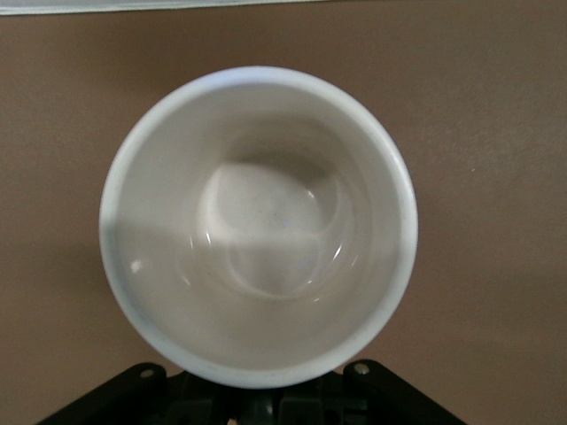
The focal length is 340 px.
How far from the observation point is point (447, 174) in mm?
215

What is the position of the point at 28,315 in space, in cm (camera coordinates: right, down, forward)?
(-18.7, 7.4, 24.8)

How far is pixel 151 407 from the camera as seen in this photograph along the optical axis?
0.100 metres

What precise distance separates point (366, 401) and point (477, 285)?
0.494 feet

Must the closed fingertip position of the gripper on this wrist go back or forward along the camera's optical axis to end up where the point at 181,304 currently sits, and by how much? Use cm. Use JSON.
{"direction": "back", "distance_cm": 3.3}

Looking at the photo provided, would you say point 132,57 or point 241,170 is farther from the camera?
point 132,57

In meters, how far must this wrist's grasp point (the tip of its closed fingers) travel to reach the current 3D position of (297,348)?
0.054

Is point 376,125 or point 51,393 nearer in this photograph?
point 376,125

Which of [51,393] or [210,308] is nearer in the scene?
[210,308]

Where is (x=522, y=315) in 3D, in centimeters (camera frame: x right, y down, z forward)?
(14.7, 6.3, 21.1)

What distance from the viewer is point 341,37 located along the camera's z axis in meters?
0.220

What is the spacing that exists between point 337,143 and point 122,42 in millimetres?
189

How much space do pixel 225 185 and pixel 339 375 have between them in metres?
0.107

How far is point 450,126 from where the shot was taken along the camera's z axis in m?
0.214

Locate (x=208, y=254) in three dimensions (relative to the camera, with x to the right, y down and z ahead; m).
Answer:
(-0.040, 0.021, 0.178)

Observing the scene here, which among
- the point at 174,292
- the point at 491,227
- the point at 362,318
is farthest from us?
the point at 491,227

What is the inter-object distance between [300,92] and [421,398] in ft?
0.331

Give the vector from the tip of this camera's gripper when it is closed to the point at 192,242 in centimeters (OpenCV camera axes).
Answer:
(-3.5, -4.6, 0.6)

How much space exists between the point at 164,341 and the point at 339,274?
0.302 feet

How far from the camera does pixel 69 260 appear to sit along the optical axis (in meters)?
0.243

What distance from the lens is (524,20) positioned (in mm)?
208

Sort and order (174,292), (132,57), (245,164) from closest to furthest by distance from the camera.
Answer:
(174,292)
(245,164)
(132,57)

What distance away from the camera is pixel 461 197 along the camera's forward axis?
214 mm

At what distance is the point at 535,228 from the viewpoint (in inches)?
8.23

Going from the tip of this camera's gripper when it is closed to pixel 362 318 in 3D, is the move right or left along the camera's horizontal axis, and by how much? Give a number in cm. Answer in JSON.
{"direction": "right", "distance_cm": 3.5}

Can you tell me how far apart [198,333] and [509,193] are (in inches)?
7.88

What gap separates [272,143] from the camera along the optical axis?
0.162 meters
